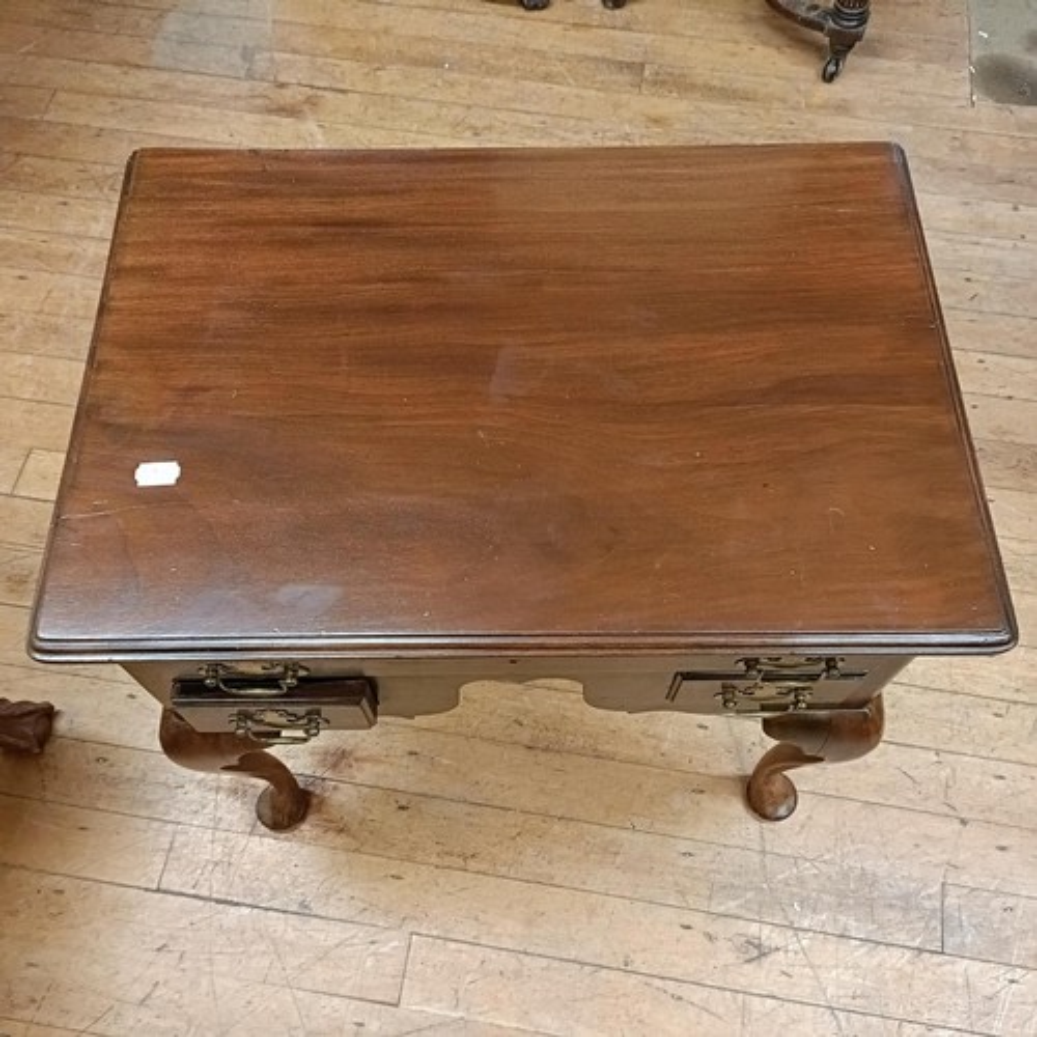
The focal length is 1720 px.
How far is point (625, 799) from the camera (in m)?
1.832
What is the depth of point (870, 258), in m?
1.576
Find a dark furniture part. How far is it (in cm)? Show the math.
Pixel: (521, 442)
Opposite edges: (73, 451), (969, 442)
Apparent size = sqrt((969 - 73)^2 + (451 - 442)^2) = 896 px
Physical size ≈ 77.4 cm
Distance = focal length * physical size / apparent size = 1720 * 77.4 / 896 = 148.6 cm
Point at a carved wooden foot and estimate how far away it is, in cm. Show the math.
Pixel: (237, 762)
Opposite edges: (162, 720), (305, 809)
Apparent size = sqrt((305 - 162)^2 + (809 - 720)^2) = 168 px
Physical size ≈ 15.6 cm
Distance = focal length * physical size / apparent size = 1720 * 15.6 / 168 = 159.7 cm
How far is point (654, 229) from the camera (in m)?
1.598
